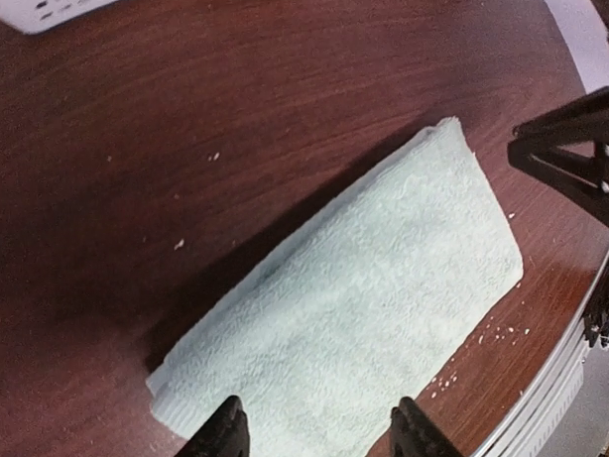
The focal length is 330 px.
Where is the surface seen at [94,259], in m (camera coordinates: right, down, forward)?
(-0.101, 0.014, 0.139)

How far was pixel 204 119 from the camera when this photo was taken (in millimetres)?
162

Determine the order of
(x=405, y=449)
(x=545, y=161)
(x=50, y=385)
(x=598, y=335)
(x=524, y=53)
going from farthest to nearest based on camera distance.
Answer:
(x=598, y=335) → (x=524, y=53) → (x=545, y=161) → (x=50, y=385) → (x=405, y=449)

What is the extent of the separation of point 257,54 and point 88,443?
9.32 inches

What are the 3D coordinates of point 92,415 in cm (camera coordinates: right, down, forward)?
(-11.1, 9.5, 13.0)

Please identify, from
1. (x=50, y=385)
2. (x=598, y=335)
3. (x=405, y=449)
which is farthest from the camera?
(x=598, y=335)

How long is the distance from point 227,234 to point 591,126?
0.198 metres

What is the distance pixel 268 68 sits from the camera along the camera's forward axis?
176 millimetres

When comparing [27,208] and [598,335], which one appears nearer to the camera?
[27,208]

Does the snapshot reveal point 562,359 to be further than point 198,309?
Yes

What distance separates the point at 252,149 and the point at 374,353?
13.1cm

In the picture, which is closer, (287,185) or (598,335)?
(287,185)

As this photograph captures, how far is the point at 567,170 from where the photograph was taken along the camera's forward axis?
0.164 m

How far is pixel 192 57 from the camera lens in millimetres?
160

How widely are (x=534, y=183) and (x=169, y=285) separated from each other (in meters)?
0.328

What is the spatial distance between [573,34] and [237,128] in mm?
579

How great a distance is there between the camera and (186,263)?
15.6 cm

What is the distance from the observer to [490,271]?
21.9 centimetres

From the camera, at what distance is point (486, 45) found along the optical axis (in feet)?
0.862

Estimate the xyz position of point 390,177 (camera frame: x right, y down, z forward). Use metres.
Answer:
(0.049, -0.029, 0.184)

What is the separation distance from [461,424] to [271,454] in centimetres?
17.7

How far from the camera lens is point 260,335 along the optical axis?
0.151 m

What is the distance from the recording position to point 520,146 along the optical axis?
0.537 feet
